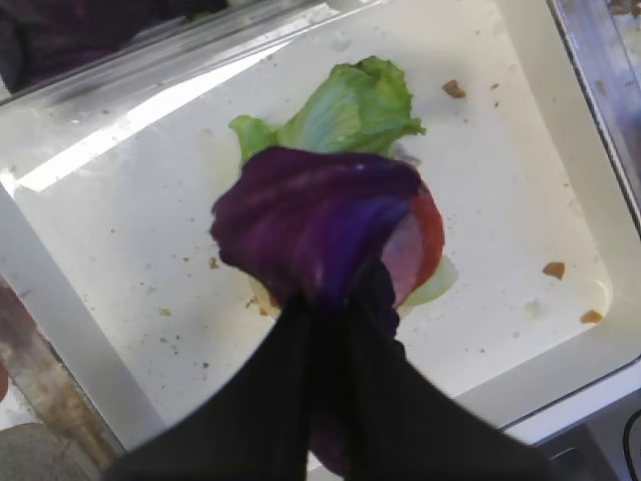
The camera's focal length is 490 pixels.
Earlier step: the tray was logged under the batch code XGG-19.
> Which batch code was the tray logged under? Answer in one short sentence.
The tray was logged under batch code XGG-19.
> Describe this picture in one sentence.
A dark, blurry gripper is seen from above over a pale, crumb-scattered tray of layered food, with clear-sided bins around it.
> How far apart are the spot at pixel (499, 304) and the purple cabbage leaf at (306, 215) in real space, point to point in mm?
169 millimeters
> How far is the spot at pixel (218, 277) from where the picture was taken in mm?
237 millimeters
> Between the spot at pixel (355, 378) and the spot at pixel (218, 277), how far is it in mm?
167 millimeters
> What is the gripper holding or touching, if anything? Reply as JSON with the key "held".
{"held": "purple leaf, like red cabbage"}
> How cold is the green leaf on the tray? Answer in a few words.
Can't tell from a photo.
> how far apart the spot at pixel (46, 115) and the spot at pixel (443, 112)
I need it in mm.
177 millimeters
